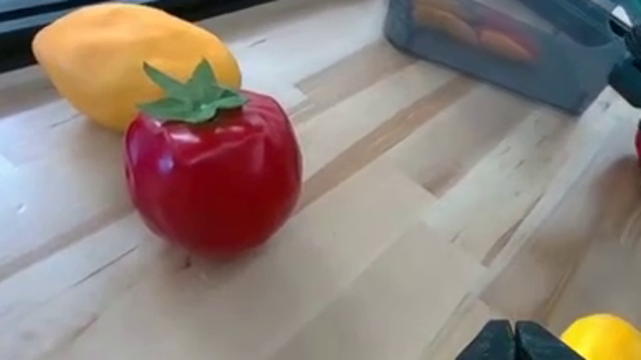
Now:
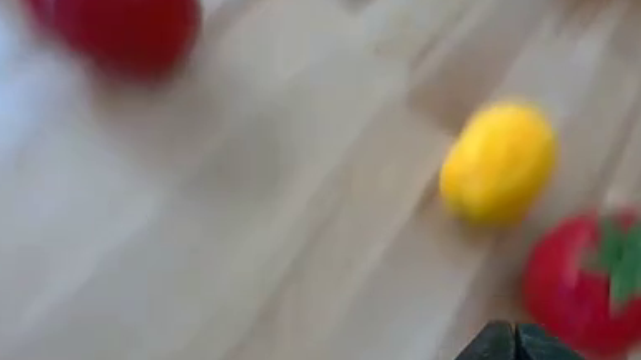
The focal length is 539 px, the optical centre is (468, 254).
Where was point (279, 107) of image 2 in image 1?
[358, 296]
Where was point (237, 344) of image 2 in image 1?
out of view
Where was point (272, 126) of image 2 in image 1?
[350, 318]
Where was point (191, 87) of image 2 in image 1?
[268, 268]
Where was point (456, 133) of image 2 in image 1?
hidden
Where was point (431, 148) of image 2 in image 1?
hidden
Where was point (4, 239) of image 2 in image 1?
out of view
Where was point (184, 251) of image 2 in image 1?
out of view
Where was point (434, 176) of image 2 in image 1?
out of view
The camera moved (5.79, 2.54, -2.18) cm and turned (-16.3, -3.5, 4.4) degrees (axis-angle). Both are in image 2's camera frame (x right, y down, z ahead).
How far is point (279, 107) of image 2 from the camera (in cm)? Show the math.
Match in image 1: (358, 296)
Lens distortion: small
Corrected for the turn = (358, 296) rotated by (16.3, 3.5, -4.4) degrees = (388, 149)
Parallax in x = 388 - 279 = 109 px
Pixels from centre = 388 - 468 = -80 px
Depth = (focal length * move right - pixels from centre * move ahead) / parallax = (539 * 5.79 - (-80) * (-2.18)) / 109 = (3120.81 - 174.4) / 109 = 2946.41 / 109 = 27.0 cm
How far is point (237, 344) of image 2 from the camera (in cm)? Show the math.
Match in image 1: out of view, so can't triangulate
Depth ~ 21.4 cm
